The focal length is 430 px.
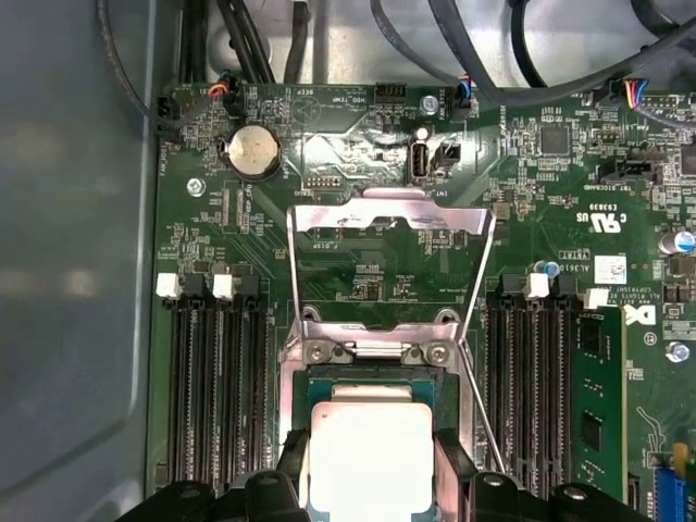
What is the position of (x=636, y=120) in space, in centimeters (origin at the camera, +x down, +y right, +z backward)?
(-6.0, 12.0, -17.7)

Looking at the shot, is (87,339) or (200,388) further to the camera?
(200,388)

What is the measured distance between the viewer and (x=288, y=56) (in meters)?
0.192

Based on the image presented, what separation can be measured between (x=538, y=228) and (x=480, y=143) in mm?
42

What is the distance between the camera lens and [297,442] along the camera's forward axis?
0.464 feet

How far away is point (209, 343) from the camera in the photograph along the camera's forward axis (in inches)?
6.64

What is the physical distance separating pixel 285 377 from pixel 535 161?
0.133 meters

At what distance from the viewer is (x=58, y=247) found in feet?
0.393

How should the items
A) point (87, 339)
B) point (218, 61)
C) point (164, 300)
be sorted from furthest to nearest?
point (218, 61) → point (164, 300) → point (87, 339)

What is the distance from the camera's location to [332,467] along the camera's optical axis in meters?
0.147

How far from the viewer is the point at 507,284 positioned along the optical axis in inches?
6.16

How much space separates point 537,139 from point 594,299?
0.069 metres

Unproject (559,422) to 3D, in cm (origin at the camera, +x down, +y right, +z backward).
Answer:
(6.1, 8.3, -16.6)

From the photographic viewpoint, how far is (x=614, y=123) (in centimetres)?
17.7

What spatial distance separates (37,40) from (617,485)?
0.215m

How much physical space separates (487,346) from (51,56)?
17.1cm

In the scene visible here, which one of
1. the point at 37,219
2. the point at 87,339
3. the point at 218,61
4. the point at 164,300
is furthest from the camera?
the point at 218,61

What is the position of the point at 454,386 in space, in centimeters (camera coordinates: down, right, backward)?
(4.7, 4.2, -16.9)

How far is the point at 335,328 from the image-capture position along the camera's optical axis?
0.554 feet

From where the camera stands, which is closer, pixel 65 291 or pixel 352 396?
pixel 65 291

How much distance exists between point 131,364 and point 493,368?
5.48 inches

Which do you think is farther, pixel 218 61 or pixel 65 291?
pixel 218 61

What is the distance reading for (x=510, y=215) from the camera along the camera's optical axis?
0.175m
